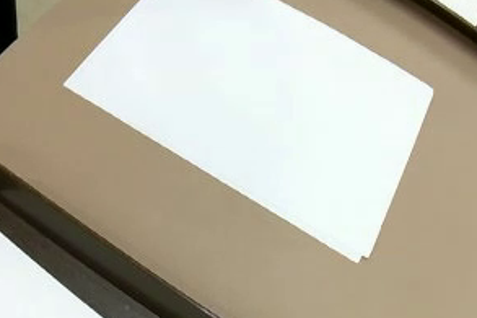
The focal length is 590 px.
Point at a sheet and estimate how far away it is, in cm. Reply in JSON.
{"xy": [233, 79], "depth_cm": 53.4}
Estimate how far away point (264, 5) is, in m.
0.58
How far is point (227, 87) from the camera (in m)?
0.53
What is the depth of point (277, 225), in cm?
47.9
